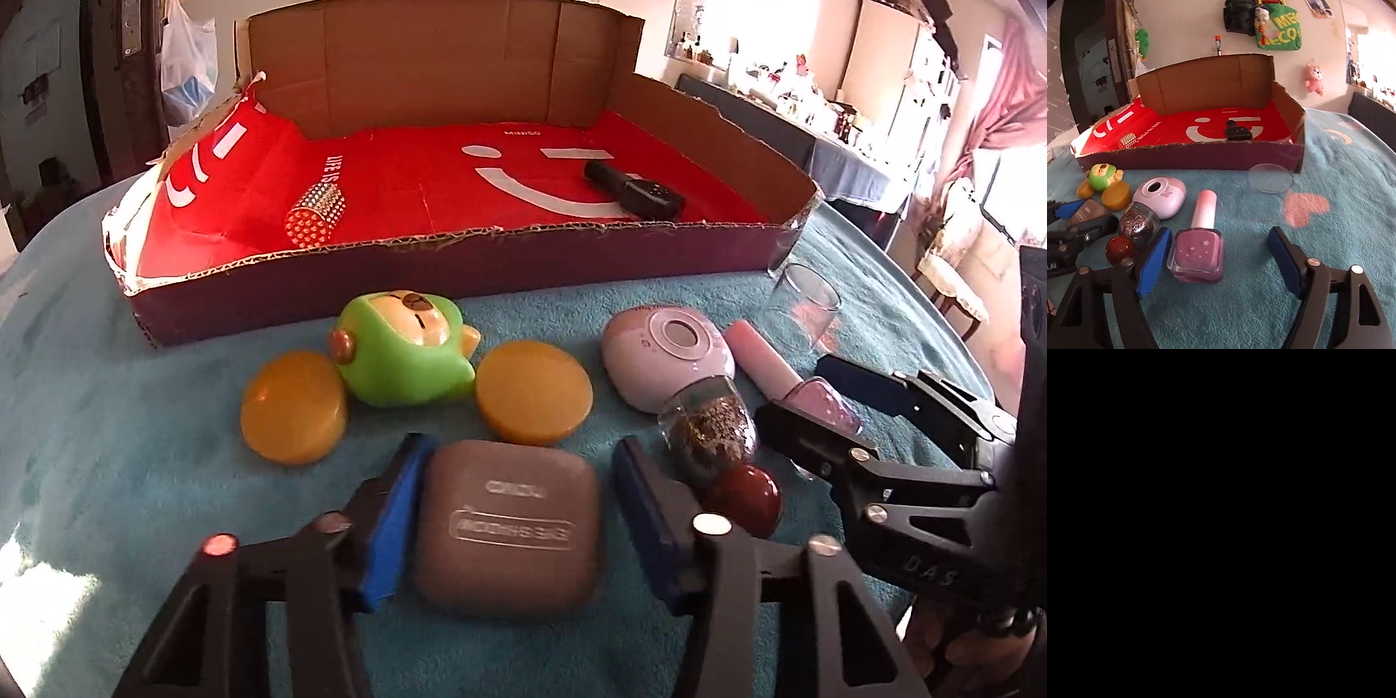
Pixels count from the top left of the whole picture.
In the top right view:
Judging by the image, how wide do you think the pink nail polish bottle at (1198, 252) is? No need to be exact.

Around 31 millimeters, I'd say.

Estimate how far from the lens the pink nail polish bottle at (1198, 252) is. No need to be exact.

Its depth is about 92 millimeters.

